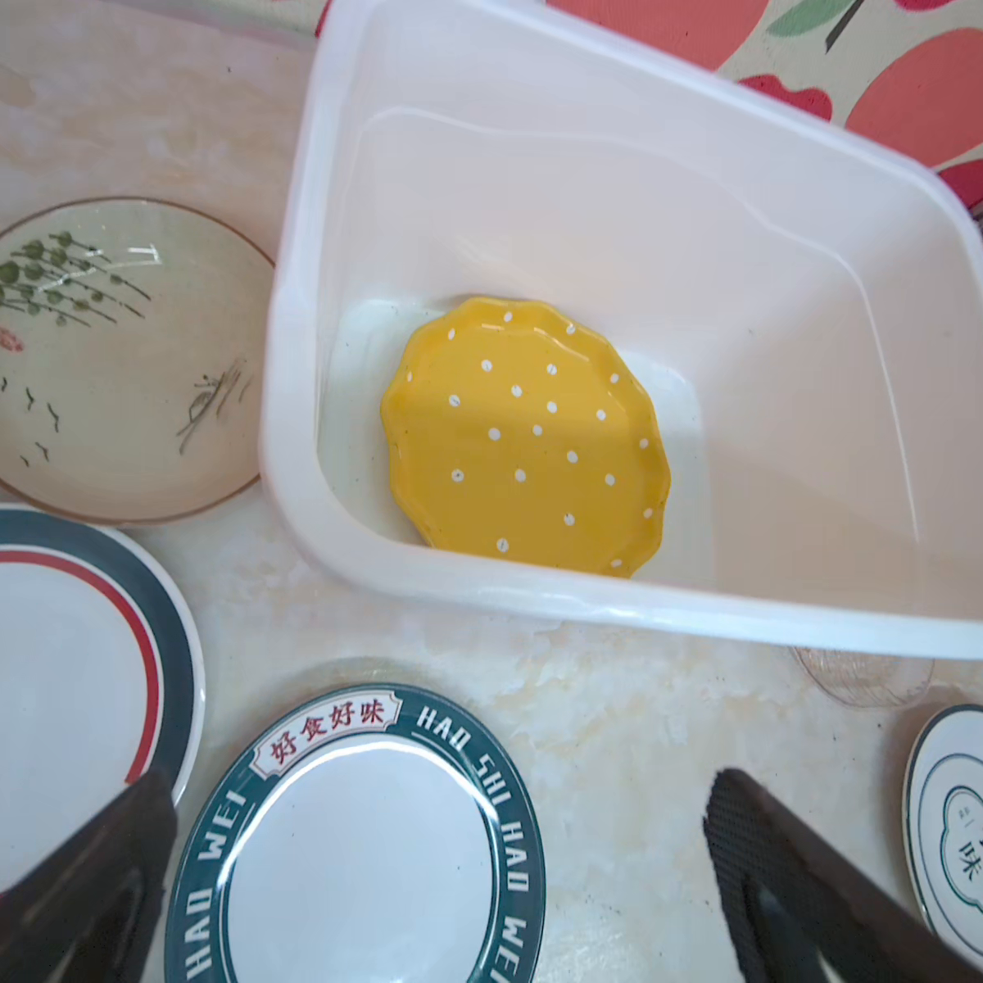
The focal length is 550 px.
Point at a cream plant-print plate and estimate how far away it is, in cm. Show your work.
Pixel: (97, 336)
Edges: (86, 520), (110, 198)
Apparent span = sqrt((110 - 86)**2 + (520 - 198)**2) = 323 px
Actual span ~ 17.2 cm
Depth = focal length * actual span / apparent span = 550 * 17.2 / 323 = 29.3 cm
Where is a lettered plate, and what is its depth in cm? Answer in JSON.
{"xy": [365, 851], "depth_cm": 28.1}
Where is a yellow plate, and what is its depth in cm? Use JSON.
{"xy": [529, 465], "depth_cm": 34.8}
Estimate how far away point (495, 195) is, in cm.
31.0
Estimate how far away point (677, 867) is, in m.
0.325
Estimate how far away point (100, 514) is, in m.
0.262
